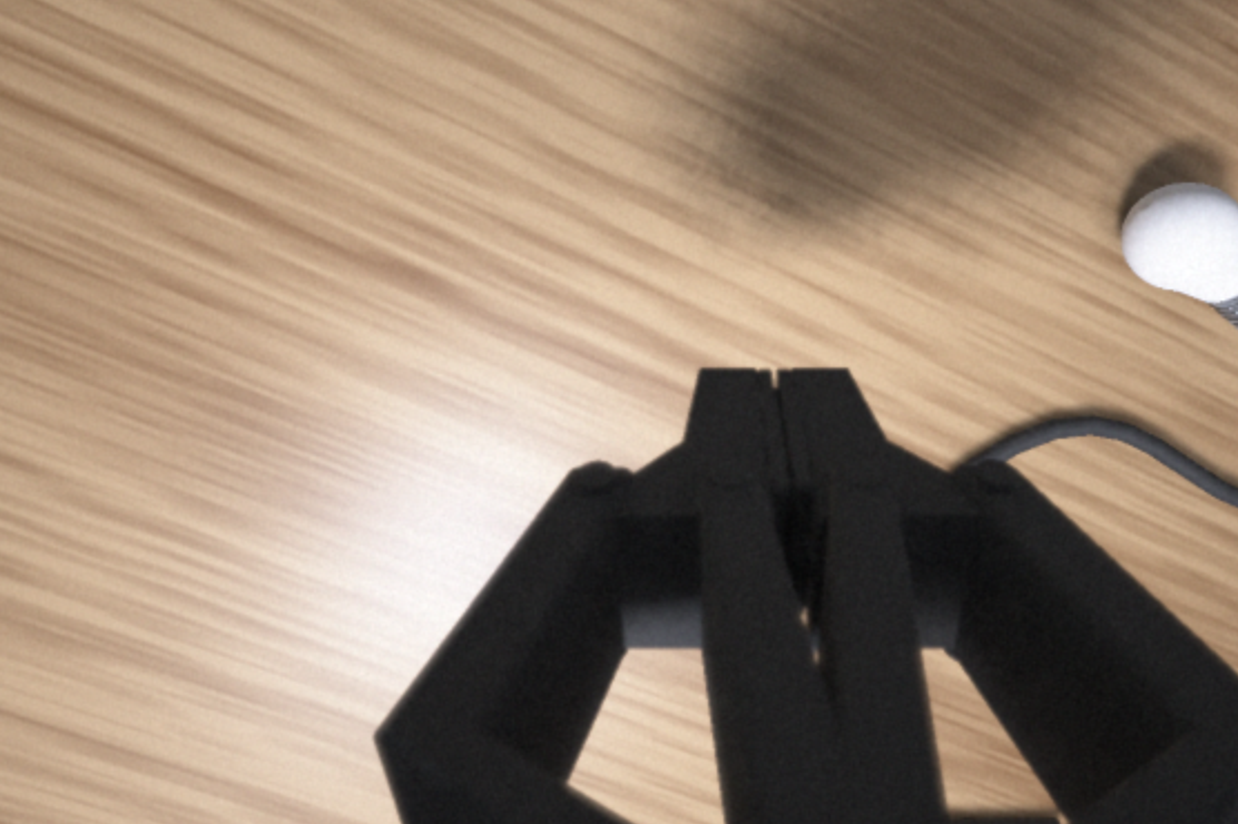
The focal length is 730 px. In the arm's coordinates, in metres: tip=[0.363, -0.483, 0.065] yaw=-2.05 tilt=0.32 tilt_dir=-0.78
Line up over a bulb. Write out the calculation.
Bulb: pixel (1205, 254)
Spot straight below the gripper: (723, 344)
Error right in the picture: about 0.100 m
Error up in the picture: about 0.022 m
Picture right, in the arm's axes = (cos(yaw), sin(yaw)) = (cos(-2.05), sin(-2.05)) = (-0.461, -0.887)
Picture up, in the arm's axes = (-sin(yaw), cos(yaw)) = (0.887, -0.461)
Move = error right * picture right + error up * picture up = 0.100 * (-0.461, -0.887) + 0.022 * (0.887, -0.461) = (-0.027, -0.099) m
Target = tip + move = (0.363, -0.483) + (-0.027, -0.099) = (0.336, -0.582) m
Length of the move = sqrt((-0.027)^2 + (-0.099)^2) = 0.103 m
Lined up before the move (within 0.02 m)? 0.103 >= 0.02, so no
